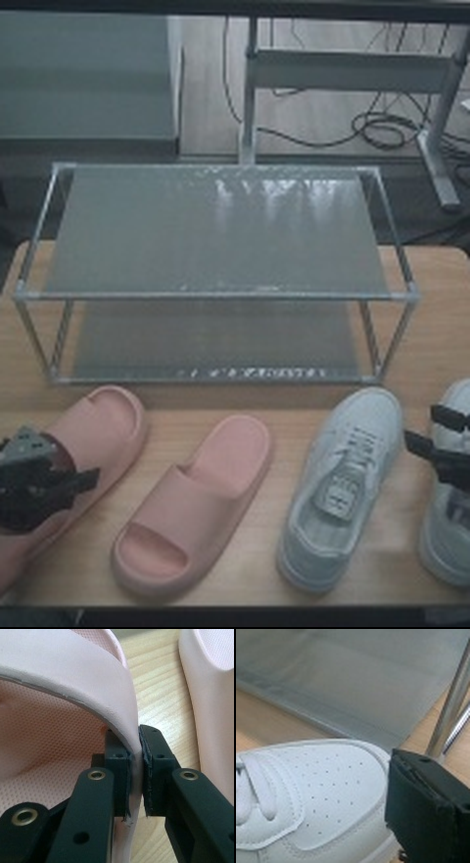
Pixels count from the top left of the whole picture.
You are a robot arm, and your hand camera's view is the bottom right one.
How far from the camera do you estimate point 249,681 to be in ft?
1.139

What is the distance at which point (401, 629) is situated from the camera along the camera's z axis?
1.453 ft

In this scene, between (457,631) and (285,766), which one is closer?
(285,766)

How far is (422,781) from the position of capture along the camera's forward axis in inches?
3.53

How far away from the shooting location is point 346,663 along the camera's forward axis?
1.259ft

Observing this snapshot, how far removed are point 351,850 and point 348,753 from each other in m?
0.057

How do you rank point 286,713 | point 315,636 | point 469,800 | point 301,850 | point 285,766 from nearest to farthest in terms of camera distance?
1. point 469,800
2. point 301,850
3. point 285,766
4. point 286,713
5. point 315,636

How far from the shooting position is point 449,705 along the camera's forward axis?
23.5cm

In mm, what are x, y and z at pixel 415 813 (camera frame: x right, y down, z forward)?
(14, 16, 89)

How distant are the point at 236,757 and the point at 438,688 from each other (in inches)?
9.32

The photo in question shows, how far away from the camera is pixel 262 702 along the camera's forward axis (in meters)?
0.329

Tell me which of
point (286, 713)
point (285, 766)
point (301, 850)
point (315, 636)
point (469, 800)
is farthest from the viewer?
point (315, 636)

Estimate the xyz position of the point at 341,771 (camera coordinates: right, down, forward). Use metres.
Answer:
(-0.007, 0.015, 0.201)

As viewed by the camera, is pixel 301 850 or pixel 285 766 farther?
pixel 285 766

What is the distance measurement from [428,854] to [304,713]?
9.80 inches

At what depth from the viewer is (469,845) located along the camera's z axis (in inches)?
2.99

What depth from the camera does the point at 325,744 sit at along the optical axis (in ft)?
0.724

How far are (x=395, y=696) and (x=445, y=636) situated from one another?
0.134 m

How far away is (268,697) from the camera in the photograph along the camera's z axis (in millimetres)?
329

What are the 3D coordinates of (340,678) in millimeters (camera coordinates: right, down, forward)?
(-15, -69, 364)

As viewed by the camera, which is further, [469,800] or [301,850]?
[301,850]

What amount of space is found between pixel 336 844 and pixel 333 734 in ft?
0.457
